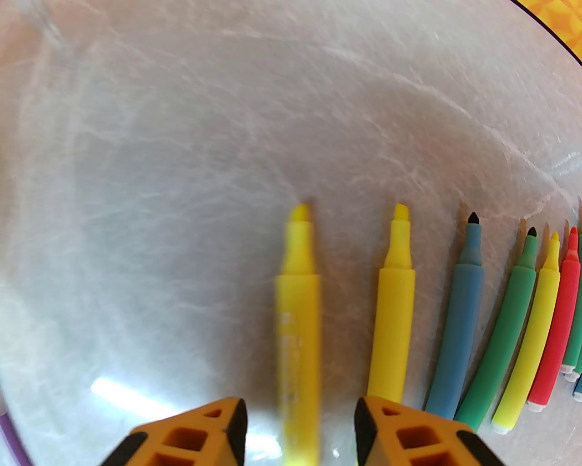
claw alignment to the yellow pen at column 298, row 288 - left by 1 millimeter / up by 23 millimeters
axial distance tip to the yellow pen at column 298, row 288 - 33 millimeters
